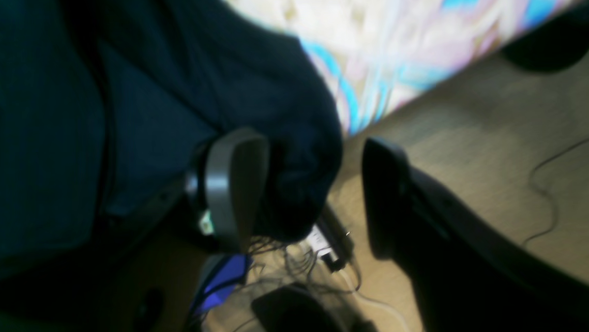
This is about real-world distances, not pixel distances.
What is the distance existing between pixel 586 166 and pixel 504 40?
89.4 cm

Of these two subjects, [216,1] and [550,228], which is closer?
[216,1]

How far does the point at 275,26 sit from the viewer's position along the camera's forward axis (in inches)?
5.94

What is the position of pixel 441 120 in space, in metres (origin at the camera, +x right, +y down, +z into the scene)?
(0.412, -0.127, 0.781)

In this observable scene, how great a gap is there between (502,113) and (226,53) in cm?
83.8

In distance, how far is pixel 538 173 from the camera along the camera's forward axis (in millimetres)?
743

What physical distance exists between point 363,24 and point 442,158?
76.3cm

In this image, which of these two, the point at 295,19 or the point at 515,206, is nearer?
the point at 295,19

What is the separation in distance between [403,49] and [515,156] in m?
0.82

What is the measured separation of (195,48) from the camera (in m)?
0.15

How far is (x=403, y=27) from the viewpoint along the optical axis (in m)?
0.14

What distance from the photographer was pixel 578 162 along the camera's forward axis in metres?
0.71

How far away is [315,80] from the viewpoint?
14.8 cm

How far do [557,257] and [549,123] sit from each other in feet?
1.29

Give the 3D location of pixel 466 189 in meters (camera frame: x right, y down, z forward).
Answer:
(0.494, 0.067, 0.795)

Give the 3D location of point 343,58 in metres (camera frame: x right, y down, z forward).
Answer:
(0.025, -0.055, 0.146)

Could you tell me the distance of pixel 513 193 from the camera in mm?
768

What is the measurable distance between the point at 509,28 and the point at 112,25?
196mm

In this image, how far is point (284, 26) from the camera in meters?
0.15

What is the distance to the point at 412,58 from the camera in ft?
0.45

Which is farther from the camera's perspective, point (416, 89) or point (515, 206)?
point (515, 206)
